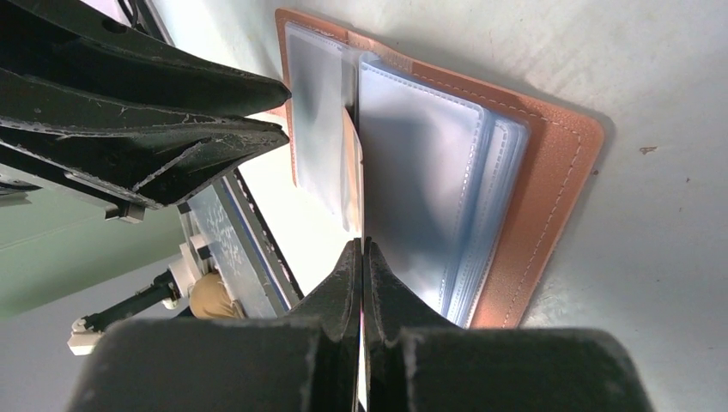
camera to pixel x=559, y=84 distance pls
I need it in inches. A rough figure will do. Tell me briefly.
From the viewpoint of this photo, pixel x=559, y=84 is 3 in away.
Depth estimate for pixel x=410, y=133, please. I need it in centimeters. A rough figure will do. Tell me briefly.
The z-distance from the camera to pixel x=410, y=133 is 12 cm.
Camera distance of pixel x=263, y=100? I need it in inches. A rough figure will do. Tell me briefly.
The camera is separated from pixel x=263, y=100 by 7 in.
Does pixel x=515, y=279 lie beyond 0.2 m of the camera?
No.
